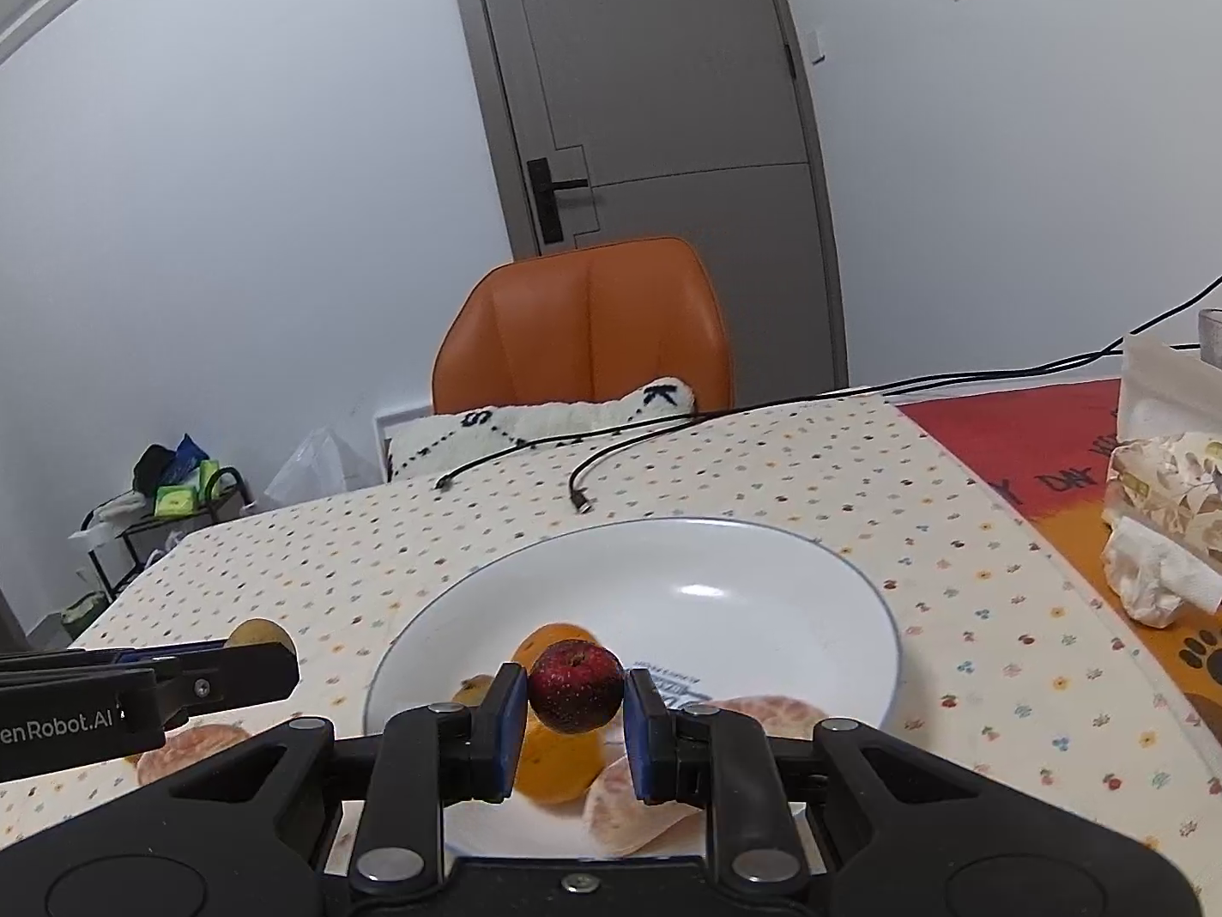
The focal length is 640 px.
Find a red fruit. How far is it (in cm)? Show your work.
Location: (577, 678)
Opposite edges: (575, 639), (575, 733)
Apparent size = 733 - 639 = 94 px
Actual size: about 2.1 cm
Distance from the camera = focal length * actual size / apparent size = 640 * 2.1 / 94 = 14.3 cm
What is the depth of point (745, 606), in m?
0.292
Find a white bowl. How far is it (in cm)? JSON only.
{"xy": [730, 609], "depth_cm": 29.5}
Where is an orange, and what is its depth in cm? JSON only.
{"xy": [559, 768], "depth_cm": 20.7}
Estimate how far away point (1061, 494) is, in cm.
34.1
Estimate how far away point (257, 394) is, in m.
1.787
